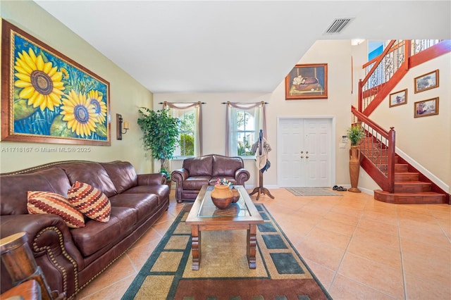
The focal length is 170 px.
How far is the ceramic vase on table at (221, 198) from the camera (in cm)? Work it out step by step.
Edges: (221, 184), (221, 209)
Actual size ≈ 26.5 cm
Size in pixels = 209 - 184 = 25 px
Depth = focal length * actual size / size in pixels = 170 * 26.5 / 25 = 180.2 cm
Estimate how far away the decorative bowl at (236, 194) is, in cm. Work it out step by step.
Edges: (234, 186), (234, 203)
Actual size ≈ 19.5 cm
Size in pixels = 203 - 186 = 17 px
Depth = focal length * actual size / size in pixels = 170 * 19.5 / 17 = 195.0 cm
